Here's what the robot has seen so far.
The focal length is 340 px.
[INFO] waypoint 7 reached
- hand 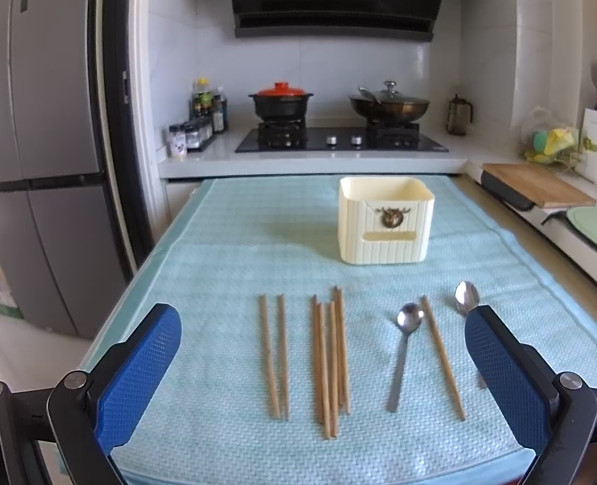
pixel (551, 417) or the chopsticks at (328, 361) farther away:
the chopsticks at (328, 361)
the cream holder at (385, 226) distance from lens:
56.5 centimeters
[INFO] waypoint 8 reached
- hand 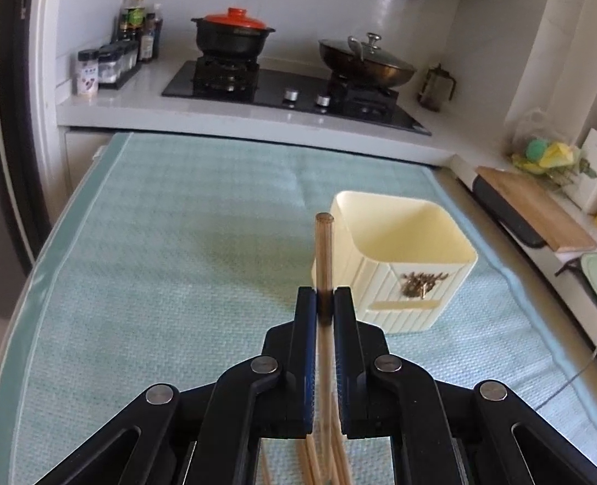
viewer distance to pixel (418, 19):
108.1 centimeters
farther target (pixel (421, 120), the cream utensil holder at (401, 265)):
pixel (421, 120)
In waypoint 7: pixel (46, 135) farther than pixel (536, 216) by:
25.9 centimeters
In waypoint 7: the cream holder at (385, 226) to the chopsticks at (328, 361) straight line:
26.0 centimeters
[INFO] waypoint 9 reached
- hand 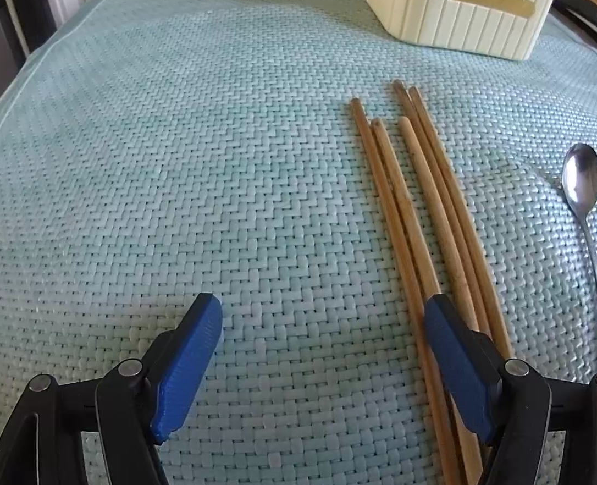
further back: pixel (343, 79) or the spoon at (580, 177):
pixel (343, 79)
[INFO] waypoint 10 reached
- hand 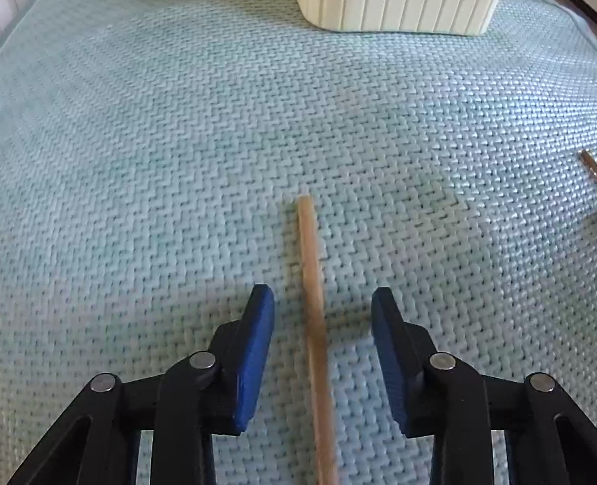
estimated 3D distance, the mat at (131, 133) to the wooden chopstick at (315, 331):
14.1 centimeters
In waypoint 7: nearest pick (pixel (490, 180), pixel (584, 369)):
pixel (584, 369)
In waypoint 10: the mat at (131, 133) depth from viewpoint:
16.5 centimeters
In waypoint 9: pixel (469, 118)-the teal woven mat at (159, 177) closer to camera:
the teal woven mat at (159, 177)
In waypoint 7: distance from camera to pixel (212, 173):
103.9 centimeters
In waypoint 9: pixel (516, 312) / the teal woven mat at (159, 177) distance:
18.1 centimeters
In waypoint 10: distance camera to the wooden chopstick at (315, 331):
12.3 centimeters
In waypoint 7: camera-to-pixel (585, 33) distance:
67.7 centimeters
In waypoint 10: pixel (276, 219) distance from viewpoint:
14.4 centimeters
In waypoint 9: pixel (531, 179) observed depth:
16.0 centimeters
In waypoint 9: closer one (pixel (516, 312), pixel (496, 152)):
pixel (516, 312)
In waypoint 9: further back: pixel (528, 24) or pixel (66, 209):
pixel (528, 24)
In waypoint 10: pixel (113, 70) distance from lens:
19.0 centimeters
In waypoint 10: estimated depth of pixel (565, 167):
16.0 centimeters
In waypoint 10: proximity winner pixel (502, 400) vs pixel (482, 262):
pixel (502, 400)
